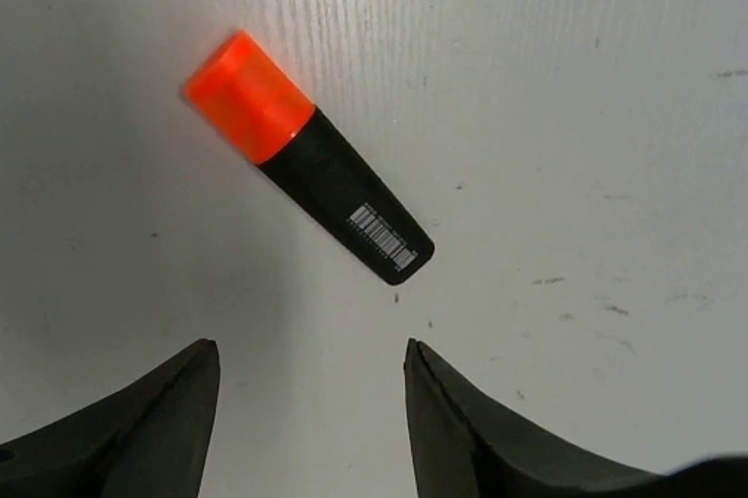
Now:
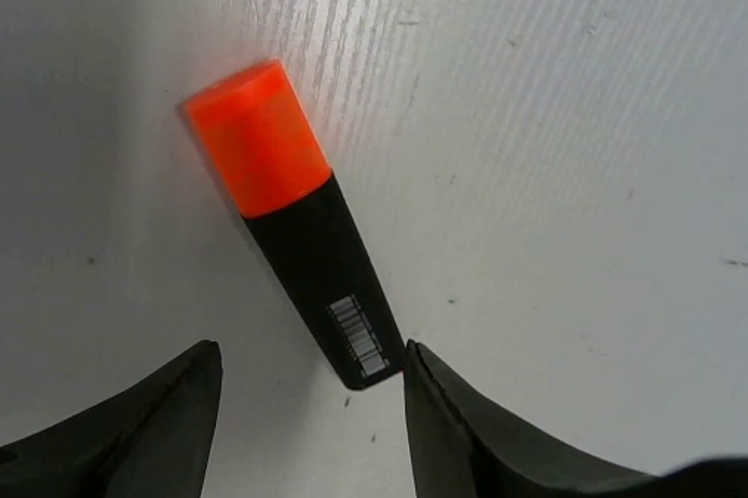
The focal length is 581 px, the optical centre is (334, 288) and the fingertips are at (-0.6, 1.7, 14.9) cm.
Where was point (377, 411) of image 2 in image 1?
[427, 299]
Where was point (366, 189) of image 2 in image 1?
[352, 112]
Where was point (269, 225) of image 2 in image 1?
[276, 165]
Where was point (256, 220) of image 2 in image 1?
[265, 165]
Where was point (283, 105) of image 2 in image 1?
[256, 65]
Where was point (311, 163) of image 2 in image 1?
[294, 105]
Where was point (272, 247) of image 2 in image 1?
[285, 182]
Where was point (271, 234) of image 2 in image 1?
[280, 172]
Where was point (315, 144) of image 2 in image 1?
[294, 88]
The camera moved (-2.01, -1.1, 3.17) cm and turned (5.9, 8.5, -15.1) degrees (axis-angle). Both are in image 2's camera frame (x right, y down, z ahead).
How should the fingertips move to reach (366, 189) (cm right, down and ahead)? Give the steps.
In image 1: (352, 112)
Lens distortion: small
With the camera's turn undone = (352, 112) rotated by (-5.9, -8.5, 15.1) degrees = (304, 174)
Disparity in x = 304 - 366 = -62 px
Pixels from centre = 304 - 334 = -30 px
Depth = (focal length * move right - pixels from centre * move ahead) / disparity = (581 * (-2.01) - (-30) * 3.17) / (-62) = (-1167.81 - (-95.1)) / (-62) = -1072.71 / (-62) = 17.3 cm
Right of the camera = (x - centre x) * depth / focal length = (366 - 334) * 17.3 / 581 = 1.0 cm
Down from the camera = (y - centre y) * depth / focal length = (189 - 288) * 17.3 / 581 = -2.9 cm
Offset = (right, down, depth) - fingertips = (1.0, -2.9, 17.3) - (-0.6, 1.7, 14.9) = (1.6, -4.6, 2.4) cm
Would the fingertips close on that exact spot? no
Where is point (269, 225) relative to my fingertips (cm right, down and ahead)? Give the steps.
In image 1: (276, 165)
Lens distortion: small
With the camera's turn undone = (276, 165) rotated by (-5.9, -8.5, 15.1) degrees = (217, 202)
Disparity in x = 217 - 269 = -52 px
Pixels from centre = 217 - 334 = -117 px
Depth = (focal length * move right - pixels from centre * move ahead) / disparity = (581 * (-2.01) - (-117) * 3.17) / (-52) = (-1167.81 - (-370.89)) / (-52) = -796.92 / (-52) = 15.3 cm
Right of the camera = (x - centre x) * depth / focal length = (269 - 334) * 15.3 / 581 = -1.7 cm
Down from the camera = (y - centre y) * depth / focal length = (225 - 288) * 15.3 / 581 = -1.7 cm
Offset = (right, down, depth) - fingertips = (-1.7, -1.7, 15.3) - (-0.6, 1.7, 14.9) = (-1.1, -3.4, 0.4) cm
Would the fingertips close on that exact spot? no
